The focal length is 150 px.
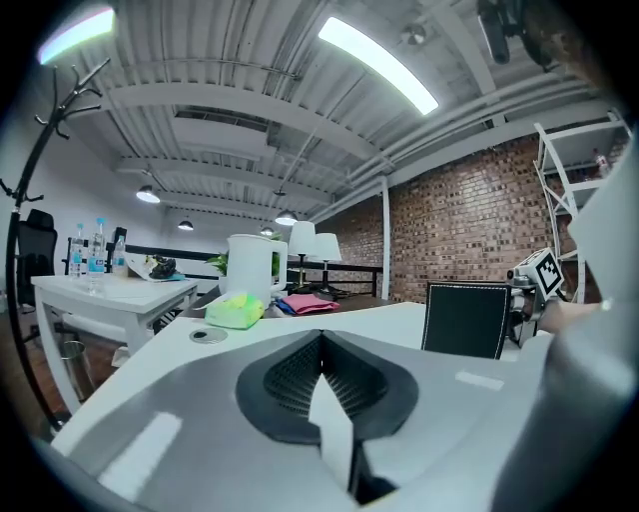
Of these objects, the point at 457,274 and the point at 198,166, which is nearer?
the point at 457,274

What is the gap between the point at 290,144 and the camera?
2273 mm

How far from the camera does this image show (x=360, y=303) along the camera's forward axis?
592 millimetres

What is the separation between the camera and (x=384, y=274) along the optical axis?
2.220 meters

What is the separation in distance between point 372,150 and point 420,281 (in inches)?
85.46

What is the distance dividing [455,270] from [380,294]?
3.877 ft

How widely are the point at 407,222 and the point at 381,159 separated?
108.0cm

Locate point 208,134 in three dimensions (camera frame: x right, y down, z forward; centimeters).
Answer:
(-165.0, -180.2, 157.7)

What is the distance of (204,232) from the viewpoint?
153.73 inches

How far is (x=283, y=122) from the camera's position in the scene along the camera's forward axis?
5.278 feet

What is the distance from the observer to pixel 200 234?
151.33 inches

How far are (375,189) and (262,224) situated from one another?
3.802 meters

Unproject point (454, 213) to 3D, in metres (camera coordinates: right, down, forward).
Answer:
(1.621, -0.502, 1.411)

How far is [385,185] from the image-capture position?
233.6 cm

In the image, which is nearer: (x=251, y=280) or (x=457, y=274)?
(x=251, y=280)

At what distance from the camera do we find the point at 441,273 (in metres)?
1.522

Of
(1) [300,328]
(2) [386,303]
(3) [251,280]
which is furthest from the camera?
(2) [386,303]

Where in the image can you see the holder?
(468, 321)
